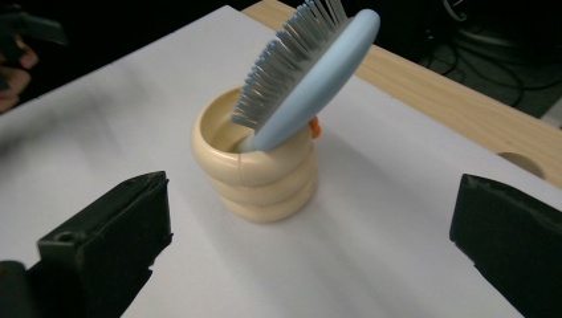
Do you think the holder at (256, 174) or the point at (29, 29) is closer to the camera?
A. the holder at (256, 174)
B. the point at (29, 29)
A
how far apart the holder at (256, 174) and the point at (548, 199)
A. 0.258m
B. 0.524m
A
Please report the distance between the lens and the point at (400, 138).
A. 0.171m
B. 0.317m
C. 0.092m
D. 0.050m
B
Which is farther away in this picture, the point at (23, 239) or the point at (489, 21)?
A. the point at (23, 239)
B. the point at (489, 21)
B
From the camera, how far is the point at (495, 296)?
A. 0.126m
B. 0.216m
B
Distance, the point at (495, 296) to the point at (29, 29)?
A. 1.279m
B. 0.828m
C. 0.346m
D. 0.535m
D
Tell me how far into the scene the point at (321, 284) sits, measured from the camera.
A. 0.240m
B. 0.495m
A
